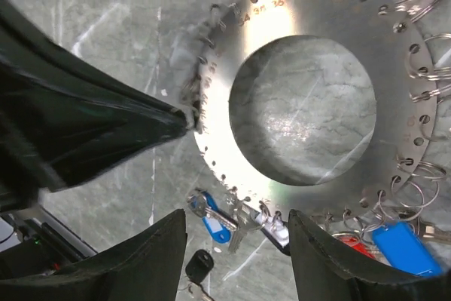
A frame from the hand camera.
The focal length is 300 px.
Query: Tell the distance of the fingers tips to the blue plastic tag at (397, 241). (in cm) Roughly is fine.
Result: 10
